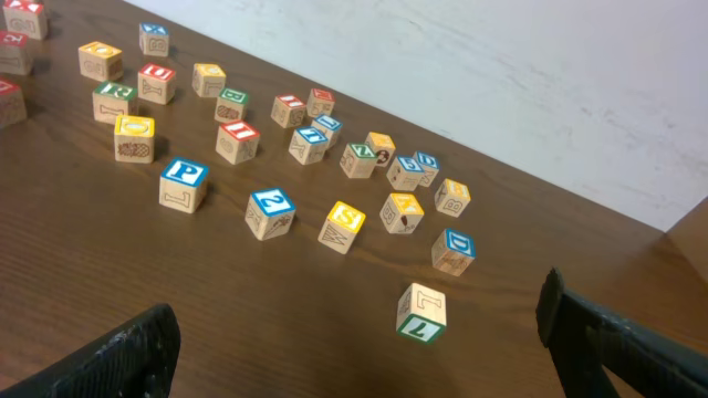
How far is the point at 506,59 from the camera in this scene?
20.88 inches

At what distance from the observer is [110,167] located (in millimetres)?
310

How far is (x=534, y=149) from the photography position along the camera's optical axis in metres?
0.60

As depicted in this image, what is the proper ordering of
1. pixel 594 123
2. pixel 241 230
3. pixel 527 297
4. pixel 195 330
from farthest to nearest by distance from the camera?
pixel 594 123 > pixel 527 297 > pixel 241 230 > pixel 195 330

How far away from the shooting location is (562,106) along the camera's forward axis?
0.55 meters

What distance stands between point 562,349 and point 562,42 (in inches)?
21.75

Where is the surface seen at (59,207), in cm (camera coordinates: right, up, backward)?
(-21.7, -0.7, -26.4)

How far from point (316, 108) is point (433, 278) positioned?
0.900ft

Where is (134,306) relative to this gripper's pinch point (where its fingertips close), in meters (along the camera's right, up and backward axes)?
(-0.140, -0.036, -0.136)

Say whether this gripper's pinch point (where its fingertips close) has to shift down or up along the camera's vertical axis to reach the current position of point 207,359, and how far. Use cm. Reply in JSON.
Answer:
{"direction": "down", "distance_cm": 6.7}

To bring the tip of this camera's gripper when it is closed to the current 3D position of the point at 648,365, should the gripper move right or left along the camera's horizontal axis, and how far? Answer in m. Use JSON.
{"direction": "right", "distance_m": 0.051}

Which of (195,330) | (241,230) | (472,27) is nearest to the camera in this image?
(195,330)

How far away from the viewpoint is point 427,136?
594 mm

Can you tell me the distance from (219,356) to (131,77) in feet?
1.17

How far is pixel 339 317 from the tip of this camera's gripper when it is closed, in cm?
19.4

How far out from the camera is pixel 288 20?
0.55 m

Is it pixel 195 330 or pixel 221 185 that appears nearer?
pixel 195 330

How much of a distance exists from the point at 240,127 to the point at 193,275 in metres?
0.17

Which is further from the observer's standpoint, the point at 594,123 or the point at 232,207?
the point at 594,123

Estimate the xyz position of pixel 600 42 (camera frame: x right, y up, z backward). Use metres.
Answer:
(0.350, 0.217, -0.498)

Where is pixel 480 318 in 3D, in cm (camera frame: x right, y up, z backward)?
(12.1, -11.3, -33.2)

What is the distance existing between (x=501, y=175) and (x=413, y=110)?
0.592ft

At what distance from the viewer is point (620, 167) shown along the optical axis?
1.951 ft

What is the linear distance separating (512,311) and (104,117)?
1.448 feet

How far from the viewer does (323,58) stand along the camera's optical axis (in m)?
0.58

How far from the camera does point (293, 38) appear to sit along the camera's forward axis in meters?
0.57

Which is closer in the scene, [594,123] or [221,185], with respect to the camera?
[221,185]
